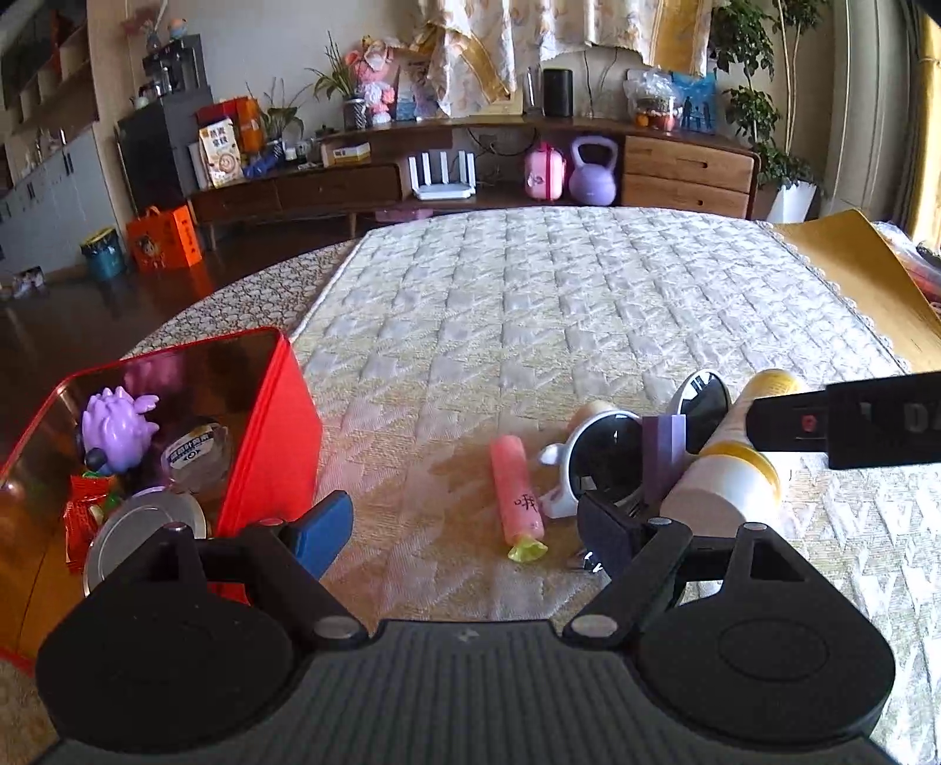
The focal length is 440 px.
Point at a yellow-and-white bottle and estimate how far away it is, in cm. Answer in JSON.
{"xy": [727, 480], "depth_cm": 13.8}
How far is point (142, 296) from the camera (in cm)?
164.8
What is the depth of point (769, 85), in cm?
105.6
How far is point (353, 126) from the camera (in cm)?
154.8
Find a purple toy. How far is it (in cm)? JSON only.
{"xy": [118, 427], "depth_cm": 18.5}
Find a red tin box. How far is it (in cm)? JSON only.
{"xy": [277, 446], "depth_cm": 16.6}
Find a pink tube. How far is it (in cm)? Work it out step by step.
Position in the image: (516, 496)
Edge pixels: (497, 503), (534, 495)
Size in the image = sqrt((534 - 497)^2 + (503 - 495)^2) = 38 px
Real size ≈ 1.5 cm
Distance from the camera = focal length * real size / size in the image = 440 * 1.5 / 38 = 17.4 cm
